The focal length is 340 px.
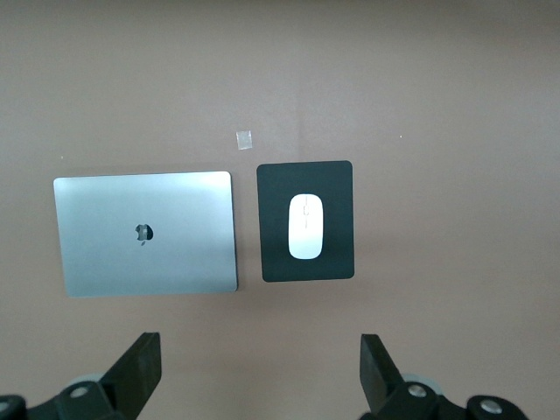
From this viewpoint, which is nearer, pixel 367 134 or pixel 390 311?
pixel 367 134

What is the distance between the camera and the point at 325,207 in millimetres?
587

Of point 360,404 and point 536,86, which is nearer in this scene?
point 536,86

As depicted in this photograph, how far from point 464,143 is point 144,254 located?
22.92 inches

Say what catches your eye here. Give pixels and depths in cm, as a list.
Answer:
- laptop (143, 233): 58.6 cm
- mouse (305, 227): 59.1 cm

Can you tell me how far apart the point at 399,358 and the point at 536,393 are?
269mm

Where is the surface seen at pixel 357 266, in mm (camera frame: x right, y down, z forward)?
(132, 93, 600)

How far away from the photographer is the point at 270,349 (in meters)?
0.619

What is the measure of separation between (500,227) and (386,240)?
204 mm

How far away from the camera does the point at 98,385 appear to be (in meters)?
0.112

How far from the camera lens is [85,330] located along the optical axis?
2.019ft

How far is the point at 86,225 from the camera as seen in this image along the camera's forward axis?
1.919ft

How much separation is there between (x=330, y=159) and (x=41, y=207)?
1.673 feet

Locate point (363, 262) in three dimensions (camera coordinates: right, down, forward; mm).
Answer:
(143, 87, 600)

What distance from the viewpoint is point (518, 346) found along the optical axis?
24.38 inches

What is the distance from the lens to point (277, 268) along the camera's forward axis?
0.600m

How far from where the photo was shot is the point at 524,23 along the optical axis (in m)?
0.551
